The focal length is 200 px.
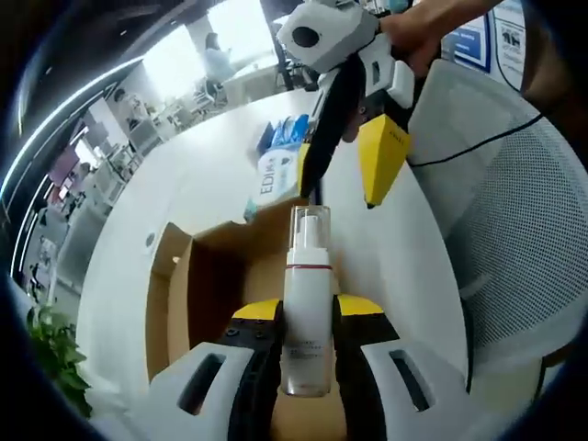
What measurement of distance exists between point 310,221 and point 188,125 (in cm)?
419.8

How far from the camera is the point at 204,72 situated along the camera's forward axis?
2.94 metres

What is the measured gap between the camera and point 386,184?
0.306 ft

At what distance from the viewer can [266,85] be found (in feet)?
6.00

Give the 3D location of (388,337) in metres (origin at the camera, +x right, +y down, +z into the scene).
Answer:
(0.035, 0.051, 0.062)

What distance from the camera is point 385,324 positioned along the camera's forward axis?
71mm

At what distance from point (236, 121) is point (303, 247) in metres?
0.70

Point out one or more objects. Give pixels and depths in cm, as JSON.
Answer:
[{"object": "white pump bottle", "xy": [305, 303], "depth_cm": 9.7}, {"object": "open cardboard box", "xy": [197, 294], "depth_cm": 18.0}]

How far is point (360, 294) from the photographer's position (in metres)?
0.21

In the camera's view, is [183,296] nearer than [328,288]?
No

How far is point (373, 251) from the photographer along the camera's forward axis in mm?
241

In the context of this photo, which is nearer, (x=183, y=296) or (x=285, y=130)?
(x=183, y=296)

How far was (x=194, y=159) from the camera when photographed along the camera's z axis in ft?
1.83

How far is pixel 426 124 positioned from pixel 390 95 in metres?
0.28

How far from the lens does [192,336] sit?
0.14 metres

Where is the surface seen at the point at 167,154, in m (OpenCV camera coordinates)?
(-0.618, -0.271, 0.712)

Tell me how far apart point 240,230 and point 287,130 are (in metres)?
0.24

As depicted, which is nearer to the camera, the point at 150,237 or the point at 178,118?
the point at 150,237
